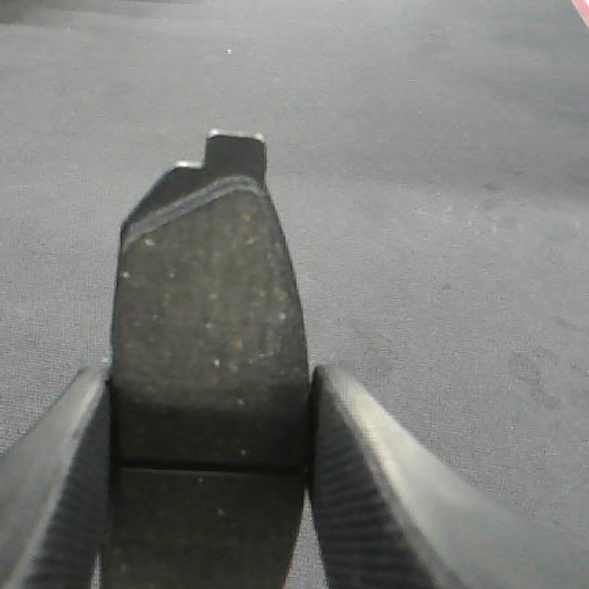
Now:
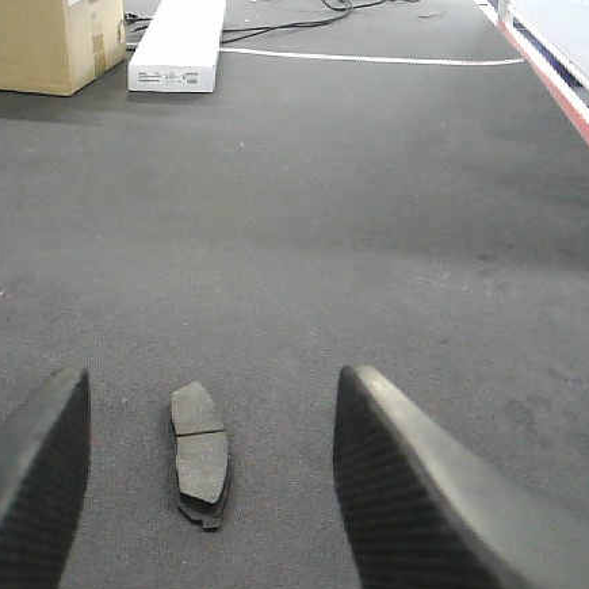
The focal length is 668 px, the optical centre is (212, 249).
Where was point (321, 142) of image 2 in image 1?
[316, 49]
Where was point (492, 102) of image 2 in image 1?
out of view
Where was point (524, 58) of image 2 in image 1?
out of view
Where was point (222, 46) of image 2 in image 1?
out of view
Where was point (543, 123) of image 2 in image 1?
[555, 26]
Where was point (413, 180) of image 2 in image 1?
[415, 95]
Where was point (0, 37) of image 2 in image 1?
out of view
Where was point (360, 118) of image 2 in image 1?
[359, 19]
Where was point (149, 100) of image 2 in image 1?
out of view
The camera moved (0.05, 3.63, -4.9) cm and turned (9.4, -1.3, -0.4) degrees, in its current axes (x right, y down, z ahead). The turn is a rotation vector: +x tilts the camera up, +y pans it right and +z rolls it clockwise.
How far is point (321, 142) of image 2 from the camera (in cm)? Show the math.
In image 1: (316, 49)
Lens distortion: small
With the camera's turn undone = (316, 49) rotated by (-9.4, 1.3, 0.4) degrees = (329, 164)
Disparity in y = 164 - 142 = 22 px
Pixels from centre = 164 - 249 = -85 px
Depth = (focal length · move down - pixels from centre · move ahead) / disparity = (668 · 3.63 - (-85) · (-4.9)) / 22 = (2424.84 - 416.5) / 22 = 2008.34 / 22 = 91.3 cm
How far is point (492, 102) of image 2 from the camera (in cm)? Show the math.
In image 1: out of view, so can't triangulate
Depth by eye ≈ 103.8 cm
